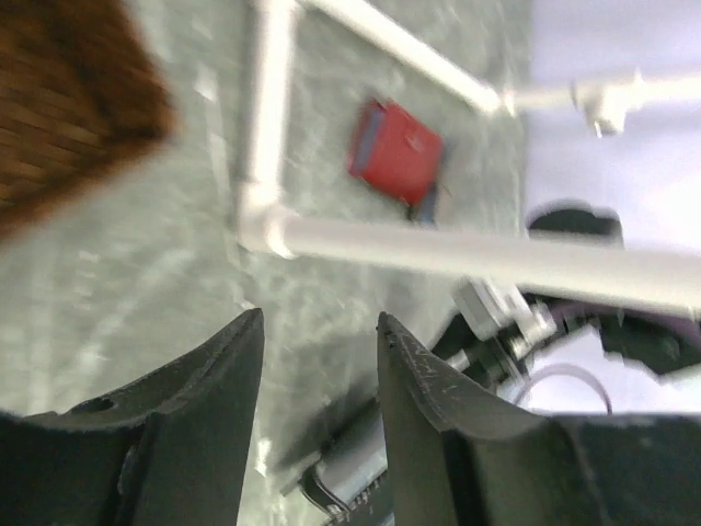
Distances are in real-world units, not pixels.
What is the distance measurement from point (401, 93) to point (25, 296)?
0.387 metres

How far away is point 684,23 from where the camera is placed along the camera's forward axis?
2.160ft

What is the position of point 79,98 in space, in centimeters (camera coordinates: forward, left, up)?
(25.6, 15.0, 9.1)

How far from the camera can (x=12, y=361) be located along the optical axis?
0.248m

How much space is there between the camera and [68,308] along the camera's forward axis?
0.874ft

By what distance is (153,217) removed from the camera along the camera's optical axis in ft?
0.986

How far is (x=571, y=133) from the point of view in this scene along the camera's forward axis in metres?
0.784

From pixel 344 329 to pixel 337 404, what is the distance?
7.7cm

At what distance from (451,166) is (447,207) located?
0.045 m

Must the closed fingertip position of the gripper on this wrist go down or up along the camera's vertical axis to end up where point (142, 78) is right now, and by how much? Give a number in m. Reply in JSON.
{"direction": "up", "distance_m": 0.105}

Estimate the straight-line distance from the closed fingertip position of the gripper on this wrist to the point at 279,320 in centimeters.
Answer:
25.5

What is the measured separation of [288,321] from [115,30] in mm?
255

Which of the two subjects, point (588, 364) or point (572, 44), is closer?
point (572, 44)

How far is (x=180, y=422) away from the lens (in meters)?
0.068

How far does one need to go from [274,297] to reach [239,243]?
0.194 ft

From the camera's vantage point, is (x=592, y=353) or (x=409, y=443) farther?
(x=592, y=353)

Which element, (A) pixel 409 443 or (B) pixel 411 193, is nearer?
(A) pixel 409 443

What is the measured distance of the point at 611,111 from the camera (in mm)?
517

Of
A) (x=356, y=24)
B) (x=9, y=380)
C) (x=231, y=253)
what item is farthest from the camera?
(x=356, y=24)

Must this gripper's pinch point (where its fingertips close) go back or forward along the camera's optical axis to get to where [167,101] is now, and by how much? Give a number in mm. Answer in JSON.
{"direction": "forward", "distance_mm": 70}

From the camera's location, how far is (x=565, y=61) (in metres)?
0.765

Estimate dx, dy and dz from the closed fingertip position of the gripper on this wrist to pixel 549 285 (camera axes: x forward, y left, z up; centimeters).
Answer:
(7.1, -10.2, 0.8)

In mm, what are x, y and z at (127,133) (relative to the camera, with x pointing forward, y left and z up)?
(256, 123, 71)

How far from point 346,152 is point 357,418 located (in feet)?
0.896

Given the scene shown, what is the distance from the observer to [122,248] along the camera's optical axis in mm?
287

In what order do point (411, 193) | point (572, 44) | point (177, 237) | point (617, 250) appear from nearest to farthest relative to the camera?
1. point (617, 250)
2. point (177, 237)
3. point (411, 193)
4. point (572, 44)

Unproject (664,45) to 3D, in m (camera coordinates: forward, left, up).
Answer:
(0.678, -0.446, 0.309)
